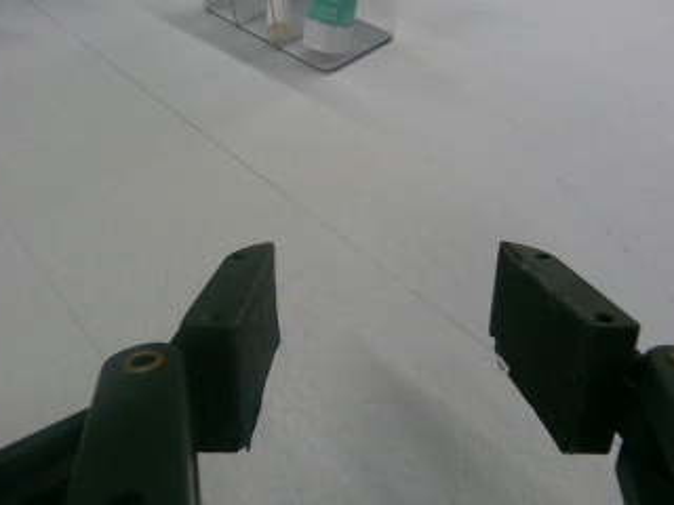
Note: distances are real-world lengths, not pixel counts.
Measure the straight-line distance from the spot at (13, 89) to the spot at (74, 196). 11.0 centimeters
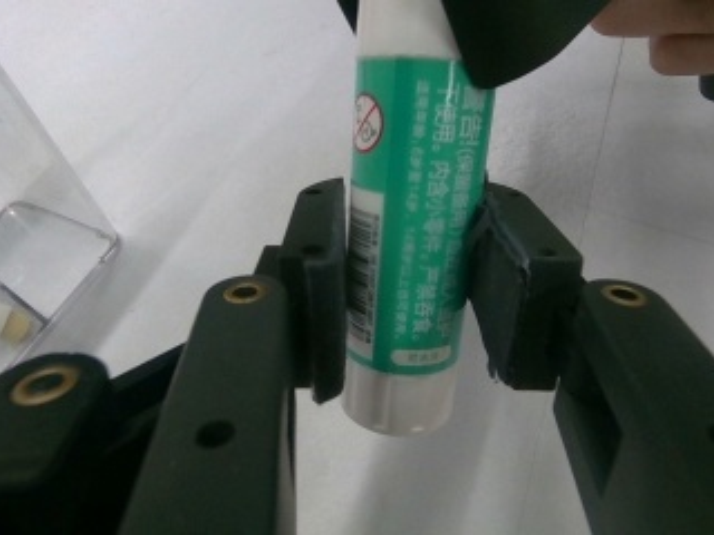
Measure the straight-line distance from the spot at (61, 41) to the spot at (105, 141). 9.8 centimeters
